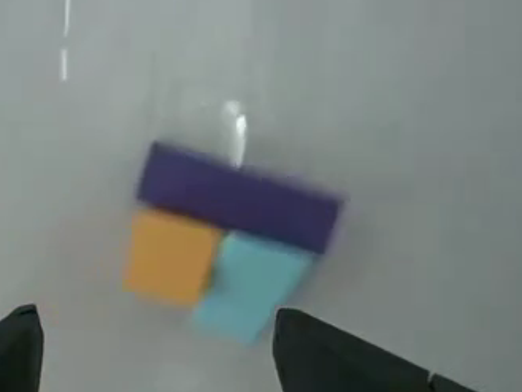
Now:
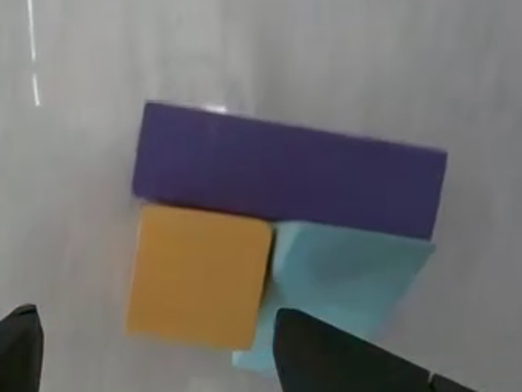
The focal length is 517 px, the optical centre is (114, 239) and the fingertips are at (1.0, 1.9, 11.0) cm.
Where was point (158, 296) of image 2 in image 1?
[144, 269]
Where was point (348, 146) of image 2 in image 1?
[278, 191]
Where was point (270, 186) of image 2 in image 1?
[228, 209]
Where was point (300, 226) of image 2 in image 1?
[237, 236]
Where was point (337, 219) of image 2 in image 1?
[267, 235]
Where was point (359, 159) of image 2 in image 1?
[288, 196]
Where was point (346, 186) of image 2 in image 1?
[277, 214]
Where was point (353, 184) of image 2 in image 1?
[281, 213]
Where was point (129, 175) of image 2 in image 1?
[136, 187]
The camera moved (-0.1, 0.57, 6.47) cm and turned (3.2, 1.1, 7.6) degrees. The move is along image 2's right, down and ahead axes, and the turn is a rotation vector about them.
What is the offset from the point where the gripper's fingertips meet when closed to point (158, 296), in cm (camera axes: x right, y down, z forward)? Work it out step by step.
Match in image 1: (144, 269)
Lens distortion: small
Corrected for the turn = (144, 269) rotated by (-3.2, -1.1, -7.6) degrees = (140, 294)
Shift in x = 140 − 158 = -18 px
Pixels from centre = 140 − 114 = 26 px
Depth = (focal length × move right − pixels from centre × move ahead) ÷ shift = (517 × (-0.1) − 26 × 6.47) ÷ (-18) = (-51.7 − 168.22) ÷ (-18) = -219.92 ÷ (-18) = 12.2 cm
Right of the camera = (x − centre x) × depth ÷ focal length = (158 − 114) × 12.2 ÷ 517 = 1.0 cm
Down from the camera = (y − centre y) × depth ÷ focal length = (296 − 239) × 12.2 ÷ 517 = 1.3 cm
Offset = (right, down, depth) − fingertips = (1.0, 1.3, 12.2) − (1.0, 1.9, 11.0) = (0.0, -0.6, 1.2) cm
Between the fingers? maybe
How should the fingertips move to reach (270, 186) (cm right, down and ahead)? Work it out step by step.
Match in image 1: (228, 209)
Lens distortion: small
Corrected for the turn = (228, 209) rotated by (-3.2, -1.1, -7.6) degrees = (214, 224)
Shift in x = 214 − 270 = -56 px
Pixels from centre = 214 − 114 = 100 px
Depth = (focal length × move right − pixels from centre × move ahead) ÷ shift = (517 × (-0.1) − 100 × 6.47) ÷ (-56) = (-51.7 − 647) ÷ (-56) = -698.7 ÷ (-56) = 12.5 cm
Right of the camera = (x − centre x) × depth ÷ focal length = (270 − 114) × 12.5 ÷ 517 = 3.8 cm
Down from the camera = (y − centre y) × depth ÷ focal length = (186 − 239) × 12.5 ÷ 517 = -1.3 cm
Offset = (right, down, depth) − fingertips = (3.8, -1.3, 12.5) − (1.0, 1.9, 11.0) = (2.8, -3.2, 1.5) cm
Between the fingers? no
